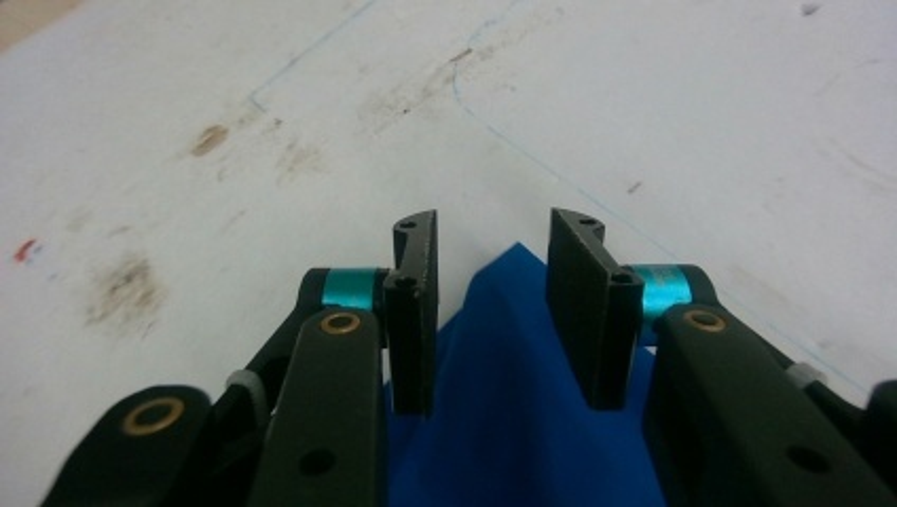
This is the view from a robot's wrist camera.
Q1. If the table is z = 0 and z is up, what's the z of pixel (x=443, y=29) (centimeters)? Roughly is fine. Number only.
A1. 0

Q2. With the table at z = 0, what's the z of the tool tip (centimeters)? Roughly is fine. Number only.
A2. 3

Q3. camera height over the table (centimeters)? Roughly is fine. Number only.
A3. 13

